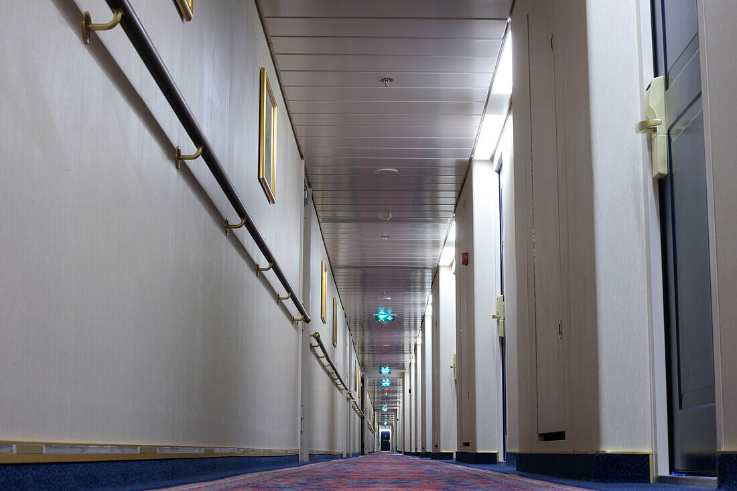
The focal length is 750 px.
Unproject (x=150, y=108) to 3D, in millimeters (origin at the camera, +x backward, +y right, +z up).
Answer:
(-2424, -705, 444)

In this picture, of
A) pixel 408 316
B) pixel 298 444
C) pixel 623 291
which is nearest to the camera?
pixel 623 291

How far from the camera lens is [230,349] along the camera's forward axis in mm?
3822

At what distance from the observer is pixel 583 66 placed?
127 inches

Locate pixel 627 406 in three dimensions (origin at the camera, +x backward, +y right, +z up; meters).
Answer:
(-2.90, 1.00, -0.62)

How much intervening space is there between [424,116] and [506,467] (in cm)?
306

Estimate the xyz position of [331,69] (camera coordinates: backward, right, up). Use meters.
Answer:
(-5.79, -0.29, 1.36)

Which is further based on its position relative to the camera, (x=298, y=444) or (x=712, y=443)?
(x=298, y=444)

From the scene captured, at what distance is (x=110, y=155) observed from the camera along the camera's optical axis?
203 cm

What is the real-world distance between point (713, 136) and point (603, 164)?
3.00ft

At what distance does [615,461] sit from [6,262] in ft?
7.56

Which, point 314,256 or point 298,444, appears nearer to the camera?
point 298,444

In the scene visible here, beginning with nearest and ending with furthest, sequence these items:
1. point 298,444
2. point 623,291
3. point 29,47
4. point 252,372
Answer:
point 29,47, point 623,291, point 252,372, point 298,444

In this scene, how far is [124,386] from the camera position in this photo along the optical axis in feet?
6.97

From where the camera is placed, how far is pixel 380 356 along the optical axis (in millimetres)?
23938

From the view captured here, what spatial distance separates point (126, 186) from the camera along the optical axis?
85.0 inches

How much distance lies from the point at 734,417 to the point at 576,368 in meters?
1.24

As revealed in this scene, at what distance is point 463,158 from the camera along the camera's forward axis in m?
7.69

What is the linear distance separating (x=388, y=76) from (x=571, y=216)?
2.87m

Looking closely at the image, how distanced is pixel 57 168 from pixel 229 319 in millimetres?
2198

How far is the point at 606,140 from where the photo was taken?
3117 millimetres

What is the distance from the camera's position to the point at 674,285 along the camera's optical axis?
2869mm
